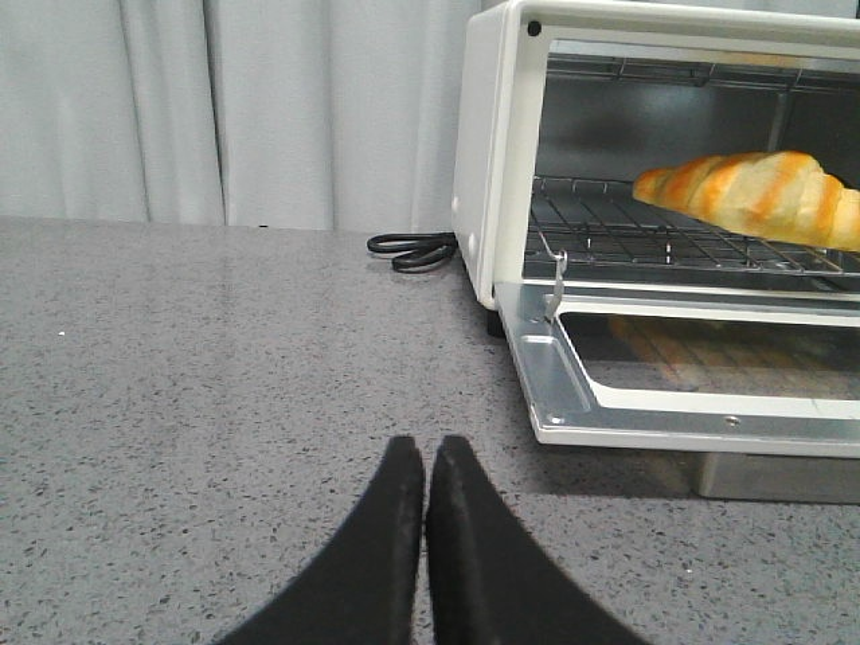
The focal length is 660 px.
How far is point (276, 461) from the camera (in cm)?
29.1
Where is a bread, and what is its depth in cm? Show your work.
Pixel: (774, 195)
Opposite edges: (744, 234), (756, 153)
Size in the image = √((756 − 744)² + (234 − 153)²) = 82 px
True size ≈ 5.3 cm
Depth = focal length × true size ÷ size in the image = 660 × 5.3 ÷ 82 = 42.7 cm
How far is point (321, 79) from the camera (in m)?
0.618
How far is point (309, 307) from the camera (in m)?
0.465
